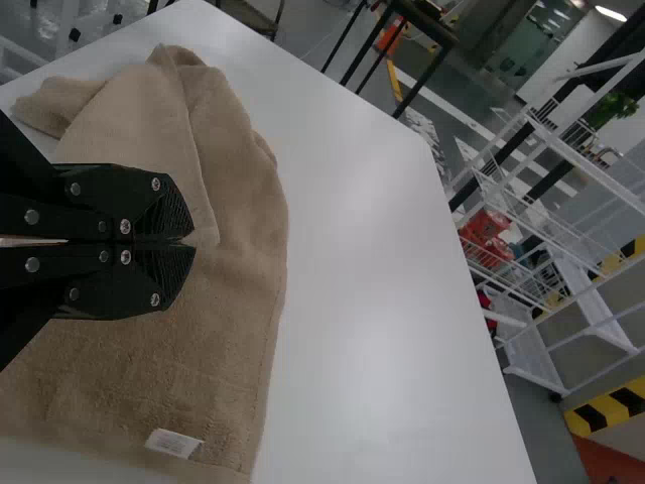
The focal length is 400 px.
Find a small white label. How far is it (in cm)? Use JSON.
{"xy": [174, 443], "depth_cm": 23.2}
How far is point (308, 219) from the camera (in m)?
0.477
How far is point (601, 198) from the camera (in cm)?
219.9
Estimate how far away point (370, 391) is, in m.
0.347
